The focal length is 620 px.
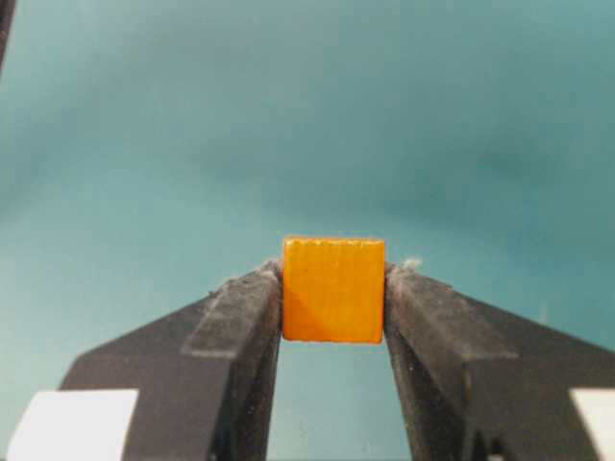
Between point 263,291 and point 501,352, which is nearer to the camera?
point 501,352

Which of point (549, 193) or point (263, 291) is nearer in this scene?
point (263, 291)

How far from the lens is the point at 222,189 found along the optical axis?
8.28 inches

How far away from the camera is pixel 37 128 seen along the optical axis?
0.212 meters

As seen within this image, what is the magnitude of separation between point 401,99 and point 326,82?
0.083 ft

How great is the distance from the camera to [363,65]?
0.668 feet

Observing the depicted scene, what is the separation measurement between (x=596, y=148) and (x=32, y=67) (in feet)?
0.622

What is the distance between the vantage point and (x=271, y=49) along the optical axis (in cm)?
20.5

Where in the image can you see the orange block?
(332,290)

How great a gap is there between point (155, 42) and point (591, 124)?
145 mm

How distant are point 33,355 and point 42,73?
0.319 feet

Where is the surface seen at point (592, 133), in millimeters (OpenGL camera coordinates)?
(94, 34, -203)

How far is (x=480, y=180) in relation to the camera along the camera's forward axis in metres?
0.207

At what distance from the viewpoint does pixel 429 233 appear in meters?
0.209

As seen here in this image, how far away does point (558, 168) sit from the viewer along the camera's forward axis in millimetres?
205

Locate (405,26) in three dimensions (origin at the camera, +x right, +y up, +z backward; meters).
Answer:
(0.033, 0.069, -0.201)

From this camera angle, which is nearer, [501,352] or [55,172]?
[501,352]

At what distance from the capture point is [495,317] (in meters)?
0.110
